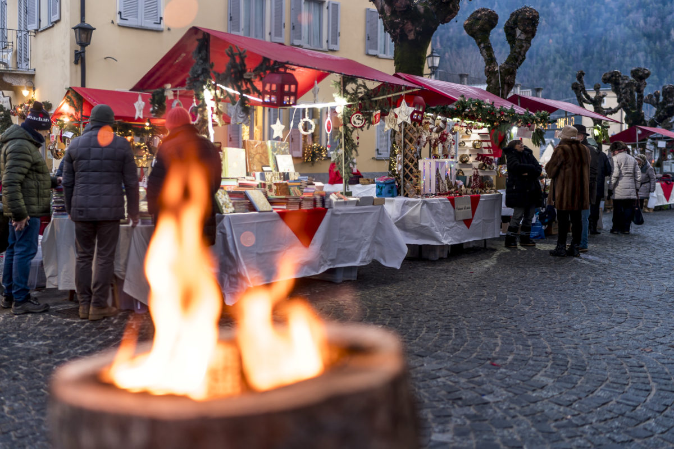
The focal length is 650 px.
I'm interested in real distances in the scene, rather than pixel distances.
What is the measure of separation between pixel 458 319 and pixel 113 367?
418cm

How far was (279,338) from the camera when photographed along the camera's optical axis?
6.08ft

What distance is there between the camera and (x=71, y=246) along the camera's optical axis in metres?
5.88

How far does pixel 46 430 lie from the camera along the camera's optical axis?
10.3 ft

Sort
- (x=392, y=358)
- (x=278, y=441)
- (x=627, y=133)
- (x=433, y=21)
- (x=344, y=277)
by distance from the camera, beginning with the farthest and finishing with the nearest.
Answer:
(x=627, y=133) → (x=433, y=21) → (x=344, y=277) → (x=392, y=358) → (x=278, y=441)

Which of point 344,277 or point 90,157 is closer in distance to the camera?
point 90,157

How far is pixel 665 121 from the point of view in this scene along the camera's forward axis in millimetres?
32938

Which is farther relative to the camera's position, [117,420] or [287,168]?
[287,168]

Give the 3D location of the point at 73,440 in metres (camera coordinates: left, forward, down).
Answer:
(0.55, 1.36, 0.45)

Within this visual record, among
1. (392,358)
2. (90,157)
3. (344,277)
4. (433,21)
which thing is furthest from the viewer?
(433,21)

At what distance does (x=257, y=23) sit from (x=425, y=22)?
18.5ft

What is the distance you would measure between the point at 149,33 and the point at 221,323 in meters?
12.5

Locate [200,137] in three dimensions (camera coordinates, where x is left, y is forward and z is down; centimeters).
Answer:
(112, 532, -72)

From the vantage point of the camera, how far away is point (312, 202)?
274 inches

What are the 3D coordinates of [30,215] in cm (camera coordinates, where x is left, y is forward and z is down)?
(267, 563, -8)

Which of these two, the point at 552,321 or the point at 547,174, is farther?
the point at 547,174

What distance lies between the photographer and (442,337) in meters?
4.91

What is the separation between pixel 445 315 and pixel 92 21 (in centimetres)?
1288

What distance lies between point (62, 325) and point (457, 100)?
24.4 ft

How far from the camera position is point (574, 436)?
307 centimetres

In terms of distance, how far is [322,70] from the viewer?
23.7ft

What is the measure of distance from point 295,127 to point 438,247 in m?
10.4

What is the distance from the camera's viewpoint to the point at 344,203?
746 cm
